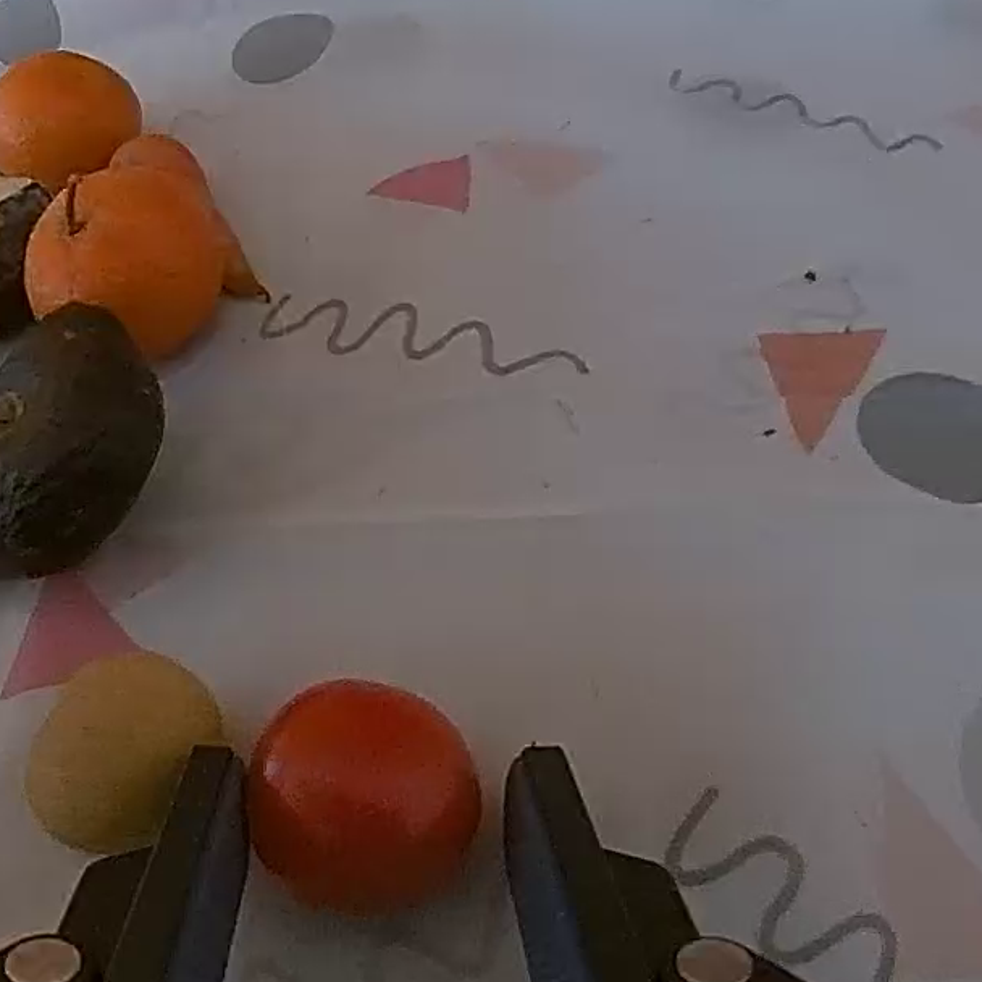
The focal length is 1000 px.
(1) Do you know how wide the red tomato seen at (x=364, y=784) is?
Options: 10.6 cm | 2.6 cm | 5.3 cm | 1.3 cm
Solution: 2.6 cm
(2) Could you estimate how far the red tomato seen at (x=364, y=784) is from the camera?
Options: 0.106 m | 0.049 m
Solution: 0.106 m
